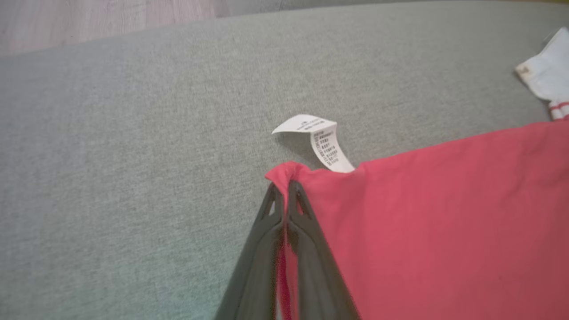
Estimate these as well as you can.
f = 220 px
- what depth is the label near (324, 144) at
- About 0.135 m
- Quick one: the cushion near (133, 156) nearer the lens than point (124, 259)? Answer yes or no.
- No
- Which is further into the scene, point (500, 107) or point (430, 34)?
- Point (430, 34)
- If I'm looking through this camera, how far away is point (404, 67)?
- About 0.175 m
